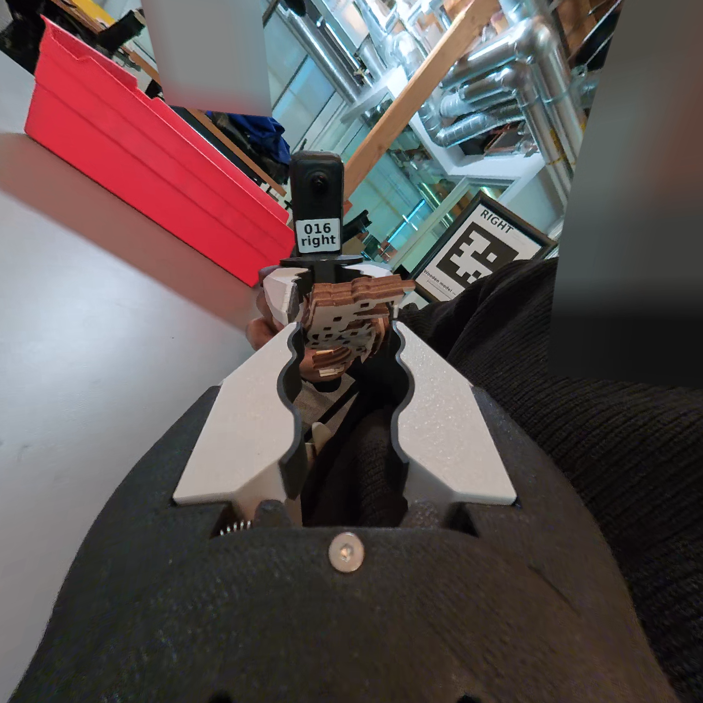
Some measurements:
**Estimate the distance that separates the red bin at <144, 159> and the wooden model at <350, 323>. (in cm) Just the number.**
36.2

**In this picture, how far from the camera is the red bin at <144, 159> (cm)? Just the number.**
32.3

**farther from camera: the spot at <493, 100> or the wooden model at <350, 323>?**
spot at <493, 100>

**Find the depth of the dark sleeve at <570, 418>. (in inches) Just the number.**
7.7

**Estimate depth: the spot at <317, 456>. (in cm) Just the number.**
32.7

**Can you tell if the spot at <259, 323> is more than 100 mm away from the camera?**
Yes.

